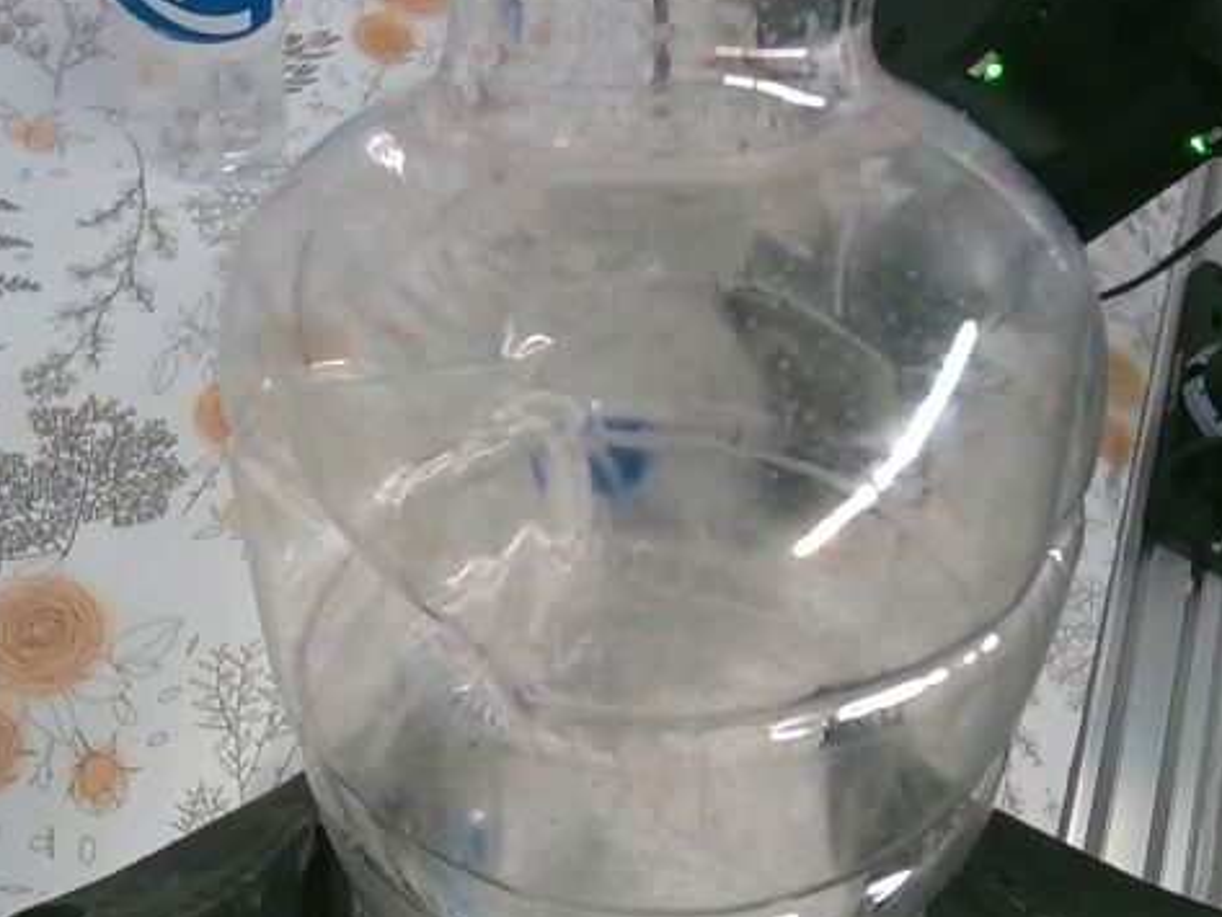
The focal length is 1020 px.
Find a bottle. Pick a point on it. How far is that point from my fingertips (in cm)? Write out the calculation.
Where the fingertips would meet: pixel (631, 731), depth ≈ 14.9 cm
Bottle: pixel (200, 45), depth ≈ 35.7 cm
Ahead = object depth − fingertip depth = 35.7 − 14.9 = 20.8 cm
Right of the fingertips ≈ -15.2 cm
Down from the fingertips ≈ -21.8 cm
Straight-line distance = √(ahead² + right² + down²) = √(20.8² + (-15.2)² + (-21.8)²) = 33.7 cm
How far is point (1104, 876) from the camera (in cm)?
8.5
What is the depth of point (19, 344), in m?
0.370
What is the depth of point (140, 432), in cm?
37.1
